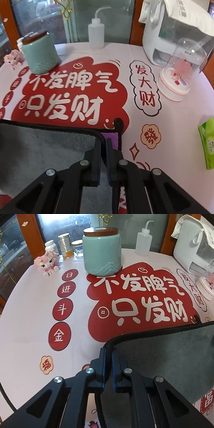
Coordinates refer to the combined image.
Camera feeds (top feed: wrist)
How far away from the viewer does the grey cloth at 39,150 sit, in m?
It's roughly 0.147 meters from the lens.
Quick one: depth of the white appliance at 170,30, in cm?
I'd estimate 23.1 centimeters.
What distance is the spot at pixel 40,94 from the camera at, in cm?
The spot at pixel 40,94 sits about 26.8 centimeters away.
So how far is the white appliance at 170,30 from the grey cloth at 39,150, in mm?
Approximately 443 millimeters.
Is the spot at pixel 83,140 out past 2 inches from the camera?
Yep.
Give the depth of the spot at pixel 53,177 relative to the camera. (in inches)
The depth is 2.2 inches.
